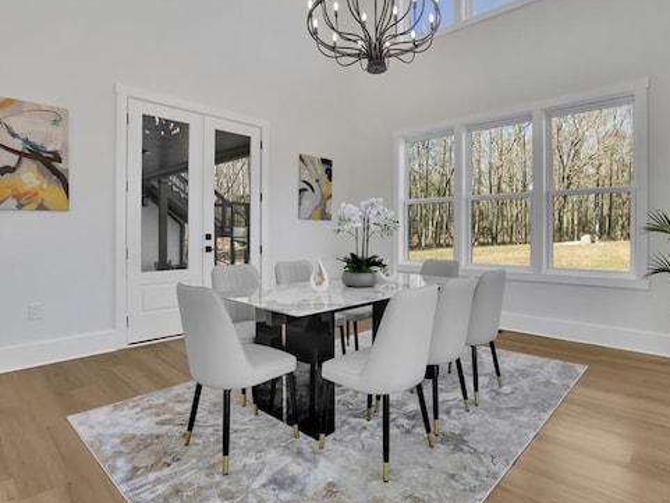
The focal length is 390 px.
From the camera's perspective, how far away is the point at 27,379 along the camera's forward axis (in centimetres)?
327

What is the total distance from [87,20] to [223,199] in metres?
2.00

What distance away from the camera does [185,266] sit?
4.43m

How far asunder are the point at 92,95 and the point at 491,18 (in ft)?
13.9

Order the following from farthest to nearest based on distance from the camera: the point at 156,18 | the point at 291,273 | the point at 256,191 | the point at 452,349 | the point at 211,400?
1. the point at 256,191
2. the point at 156,18
3. the point at 291,273
4. the point at 211,400
5. the point at 452,349

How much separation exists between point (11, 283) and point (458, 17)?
208 inches

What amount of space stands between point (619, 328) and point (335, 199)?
3.85m

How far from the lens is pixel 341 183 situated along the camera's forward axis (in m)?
5.89

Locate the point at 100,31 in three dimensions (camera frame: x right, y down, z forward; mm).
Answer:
(-2112, -2019, 3803)

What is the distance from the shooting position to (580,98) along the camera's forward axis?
12.1ft

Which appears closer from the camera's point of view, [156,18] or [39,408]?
[39,408]

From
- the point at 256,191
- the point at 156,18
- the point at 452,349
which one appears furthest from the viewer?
the point at 256,191

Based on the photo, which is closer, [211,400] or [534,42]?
[211,400]

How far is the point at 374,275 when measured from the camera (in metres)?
2.75

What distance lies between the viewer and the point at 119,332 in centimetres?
401

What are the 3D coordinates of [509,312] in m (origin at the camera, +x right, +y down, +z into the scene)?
(1.98, 0.69, 4.30)

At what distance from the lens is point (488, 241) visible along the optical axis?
15.0ft

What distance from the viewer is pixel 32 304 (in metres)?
3.59

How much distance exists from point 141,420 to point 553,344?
138 inches

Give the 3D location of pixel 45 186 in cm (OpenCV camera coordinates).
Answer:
(-239, -56, 358)

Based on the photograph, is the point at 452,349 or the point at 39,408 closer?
the point at 452,349

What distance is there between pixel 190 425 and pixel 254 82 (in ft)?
13.2

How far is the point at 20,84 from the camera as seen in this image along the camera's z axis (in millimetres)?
3458
